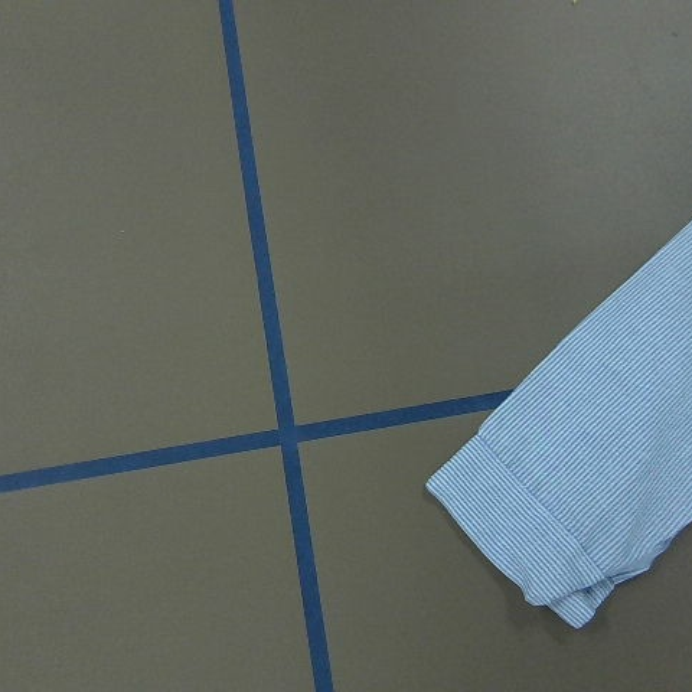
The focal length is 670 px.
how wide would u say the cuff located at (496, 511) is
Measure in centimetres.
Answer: approximately 4.3 cm
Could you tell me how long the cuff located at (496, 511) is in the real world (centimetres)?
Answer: approximately 11.5 cm
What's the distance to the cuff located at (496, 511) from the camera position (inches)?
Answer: approximately 15.4 in
